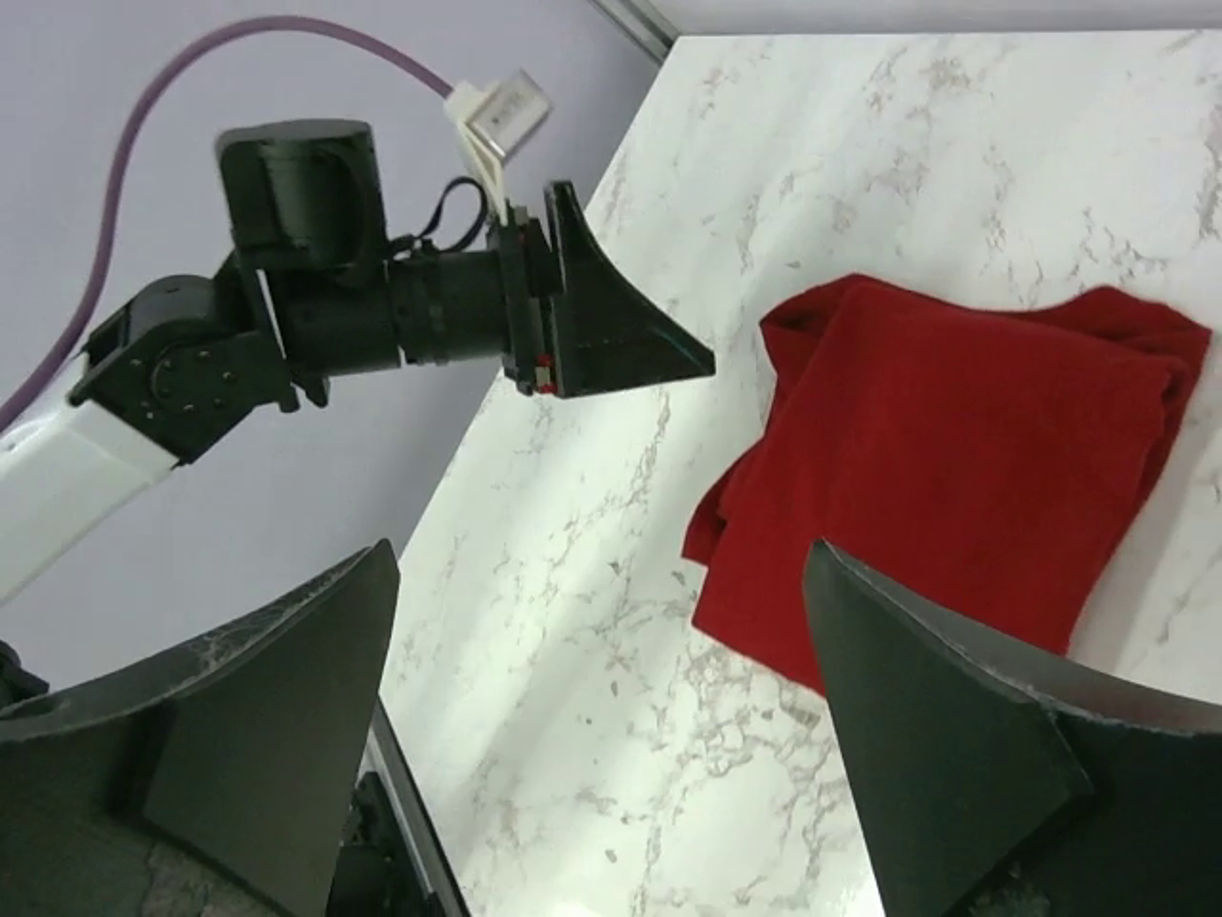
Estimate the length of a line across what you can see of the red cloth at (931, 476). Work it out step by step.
True size ≈ 18.5 cm
Endpoints: (770, 418), (1117, 543)
Size in pixels = sqrt((1117 - 770)^2 + (543 - 418)^2) = 369 px
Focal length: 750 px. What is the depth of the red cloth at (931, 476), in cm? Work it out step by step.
Distance from the camera = focal length * true size / size in pixels = 750 * 18.5 / 369 = 37.6 cm
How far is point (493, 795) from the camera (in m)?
0.579
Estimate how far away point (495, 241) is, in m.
0.373
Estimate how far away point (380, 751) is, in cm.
70.3
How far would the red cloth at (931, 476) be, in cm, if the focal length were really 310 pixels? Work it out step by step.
Distance from the camera = focal length * true size / size in pixels = 310 * 18.5 / 369 = 15.5 cm
